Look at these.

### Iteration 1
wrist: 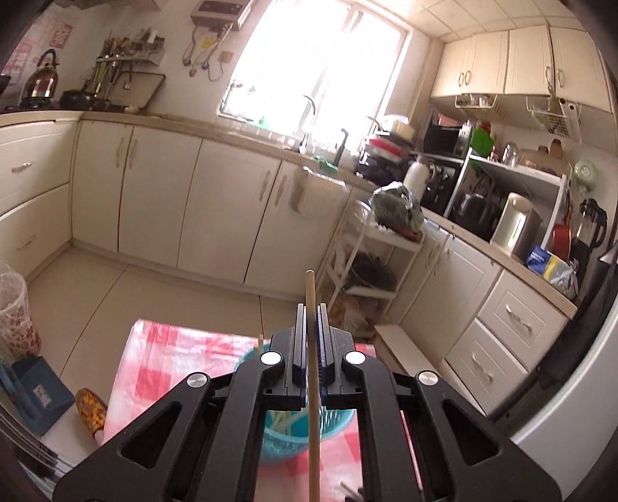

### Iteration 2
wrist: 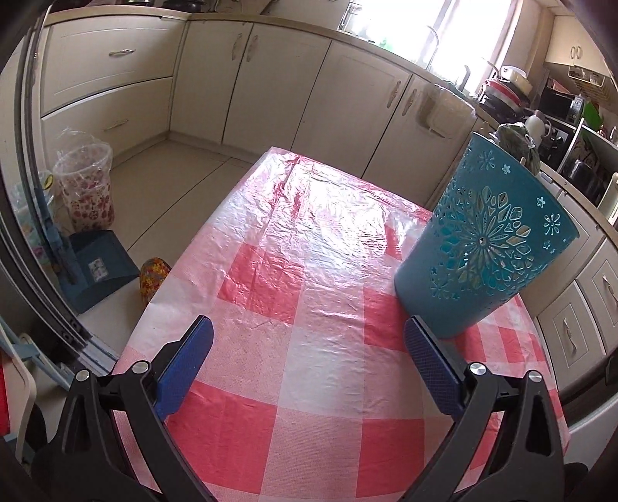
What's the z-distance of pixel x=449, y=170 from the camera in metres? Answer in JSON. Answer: {"result_m": 0.973}
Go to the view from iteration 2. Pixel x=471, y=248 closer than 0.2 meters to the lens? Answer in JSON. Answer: {"result": true}
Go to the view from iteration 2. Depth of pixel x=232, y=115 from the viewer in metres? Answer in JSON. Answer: {"result_m": 1.001}
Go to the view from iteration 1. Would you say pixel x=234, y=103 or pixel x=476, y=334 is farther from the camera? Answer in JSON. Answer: {"result": "pixel x=234, y=103"}
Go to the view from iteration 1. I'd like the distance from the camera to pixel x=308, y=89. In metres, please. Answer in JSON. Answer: {"result_m": 1.388}
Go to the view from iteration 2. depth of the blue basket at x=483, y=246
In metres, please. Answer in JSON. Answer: {"result_m": 0.130}
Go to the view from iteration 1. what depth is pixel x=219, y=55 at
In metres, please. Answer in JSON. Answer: {"result_m": 1.079}
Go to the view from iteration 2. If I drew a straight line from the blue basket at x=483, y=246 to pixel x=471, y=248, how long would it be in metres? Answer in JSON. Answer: {"result_m": 0.010}
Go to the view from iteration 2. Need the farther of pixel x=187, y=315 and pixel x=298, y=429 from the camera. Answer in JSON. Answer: {"result": "pixel x=187, y=315"}
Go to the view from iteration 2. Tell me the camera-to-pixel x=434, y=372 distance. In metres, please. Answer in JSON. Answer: {"result_m": 0.077}
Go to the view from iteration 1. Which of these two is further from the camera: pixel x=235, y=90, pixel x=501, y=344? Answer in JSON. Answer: {"result": "pixel x=235, y=90"}
